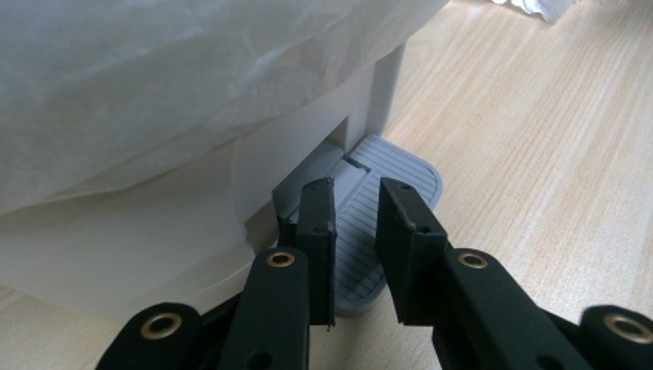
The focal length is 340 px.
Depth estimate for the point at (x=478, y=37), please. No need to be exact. I'd say 21 cm.
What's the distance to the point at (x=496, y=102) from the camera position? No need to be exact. It's roughly 17 cm from the lens.
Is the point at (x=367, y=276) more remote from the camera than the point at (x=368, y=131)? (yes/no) No.
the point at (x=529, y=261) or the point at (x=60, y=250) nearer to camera That would be the point at (x=60, y=250).
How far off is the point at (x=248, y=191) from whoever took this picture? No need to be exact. Roughly 7 cm.
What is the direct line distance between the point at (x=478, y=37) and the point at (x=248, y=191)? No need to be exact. Just about 20 cm.
